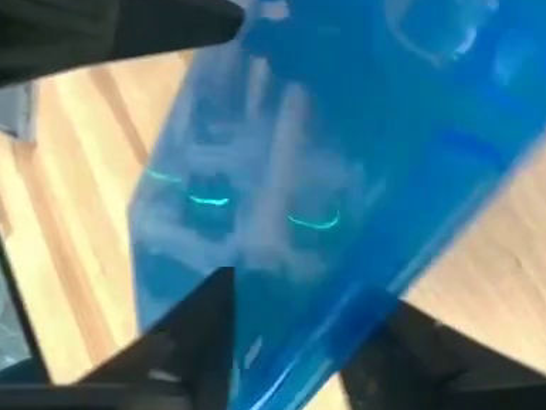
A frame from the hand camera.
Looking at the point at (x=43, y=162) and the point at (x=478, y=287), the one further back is the point at (x=43, y=162).
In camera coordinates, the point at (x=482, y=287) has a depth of 133 millimetres.
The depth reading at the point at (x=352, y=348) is 84 millimetres.
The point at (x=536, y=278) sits 125 millimetres from the camera.
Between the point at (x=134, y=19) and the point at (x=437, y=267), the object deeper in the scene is the point at (x=437, y=267).
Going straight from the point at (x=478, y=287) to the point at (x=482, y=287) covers 1 millimetre.
